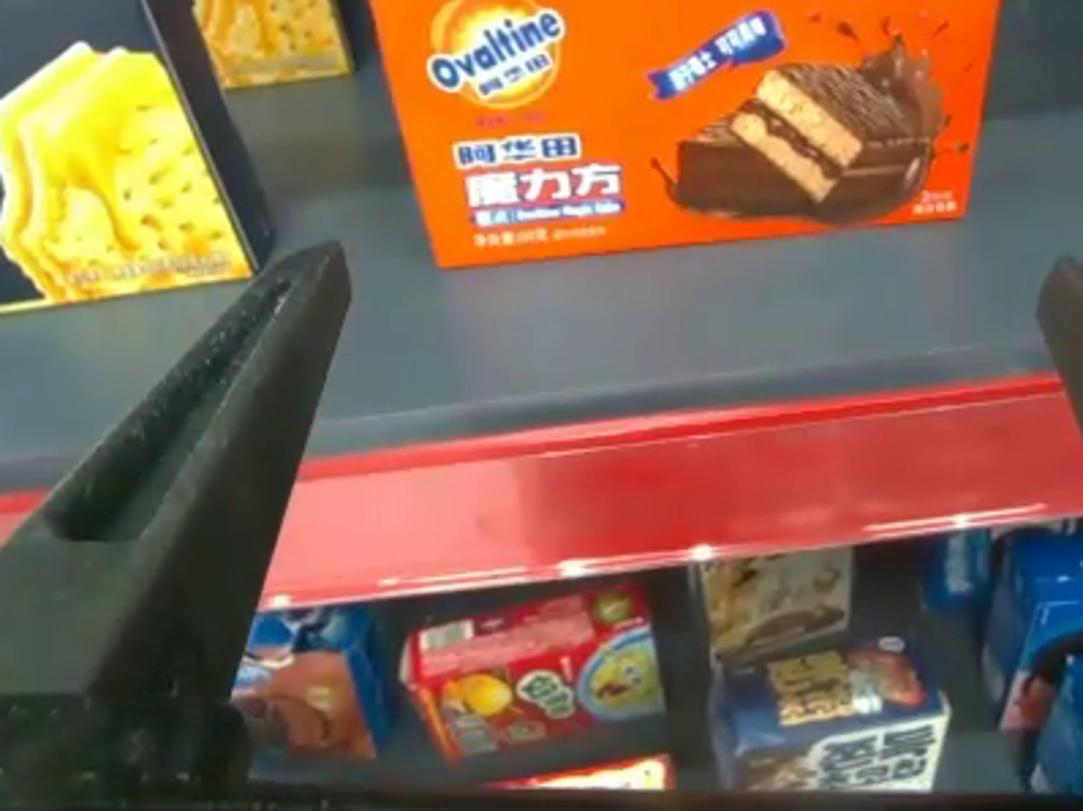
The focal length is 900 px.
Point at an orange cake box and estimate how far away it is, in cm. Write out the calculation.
Position in the image: (687, 63)
Opposite edges: (395, 100), (990, 37)
Apparent size = √((990 − 395)² + (100 − 37)²) = 598 px
Physical size ≈ 16.7 cm
Depth = focal length × physical size ÷ apparent size = 900 × 16.7 ÷ 598 = 25.1 cm
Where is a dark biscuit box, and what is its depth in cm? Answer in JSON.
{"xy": [4, 170], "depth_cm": 25.9}
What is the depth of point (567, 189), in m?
0.271
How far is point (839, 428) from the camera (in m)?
0.229
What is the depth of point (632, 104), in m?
0.255
